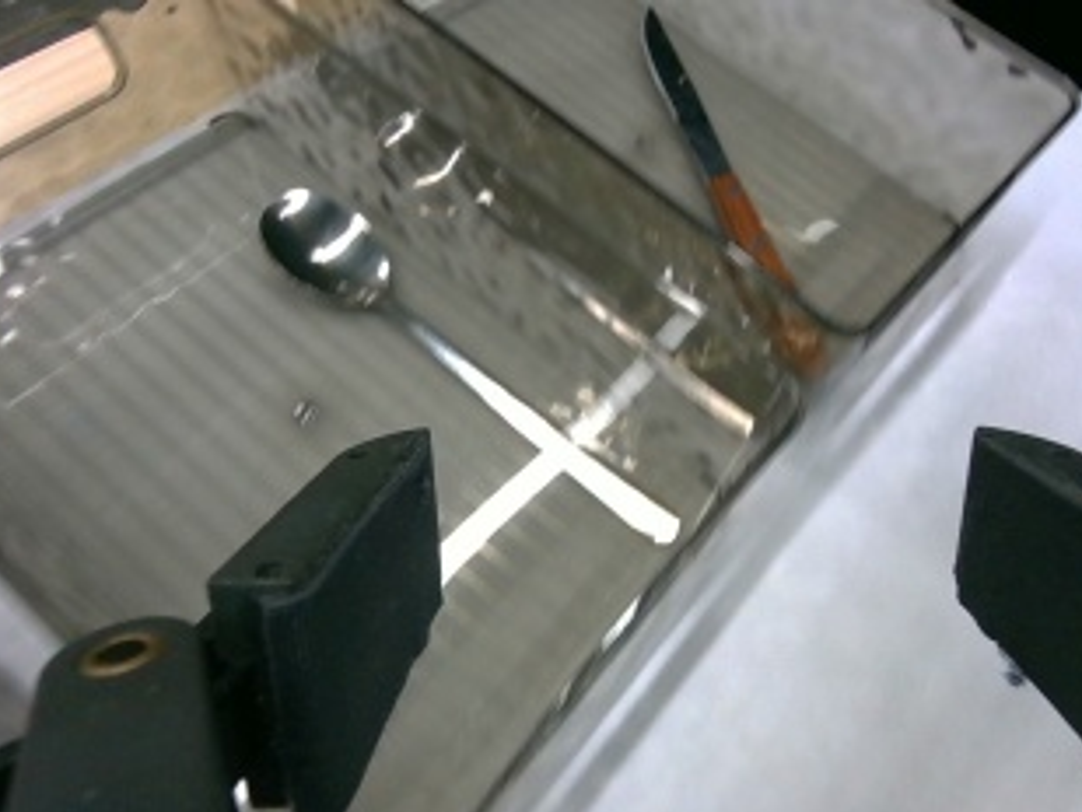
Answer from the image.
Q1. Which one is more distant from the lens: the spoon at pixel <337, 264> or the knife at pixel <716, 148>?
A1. the knife

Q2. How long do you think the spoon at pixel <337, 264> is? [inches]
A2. 2.0 in

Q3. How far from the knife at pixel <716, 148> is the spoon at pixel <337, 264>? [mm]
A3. 165 mm

